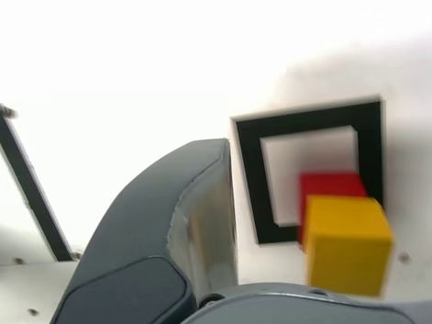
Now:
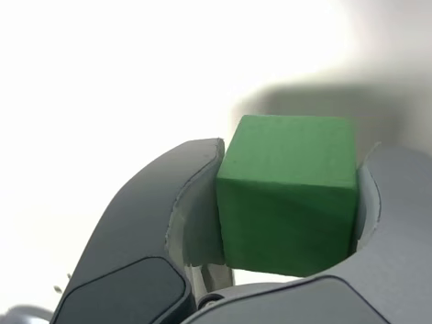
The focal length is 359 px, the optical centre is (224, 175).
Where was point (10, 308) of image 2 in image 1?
out of view
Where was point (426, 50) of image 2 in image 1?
out of view
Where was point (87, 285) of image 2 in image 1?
on the gripper
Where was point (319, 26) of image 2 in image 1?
out of view
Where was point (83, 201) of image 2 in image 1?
out of view
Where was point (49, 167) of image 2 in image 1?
out of view
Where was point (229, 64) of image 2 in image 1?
out of view
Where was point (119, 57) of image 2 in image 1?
out of view
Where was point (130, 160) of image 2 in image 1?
out of view
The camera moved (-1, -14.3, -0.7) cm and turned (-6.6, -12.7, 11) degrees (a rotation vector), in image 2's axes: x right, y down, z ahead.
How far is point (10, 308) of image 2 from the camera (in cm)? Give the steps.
Same point in image 1: out of view, so can't triangulate
Depth ≈ 37.3 cm
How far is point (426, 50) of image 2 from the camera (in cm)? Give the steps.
Same point in image 1: out of view, so can't triangulate
Depth ≈ 14.5 cm
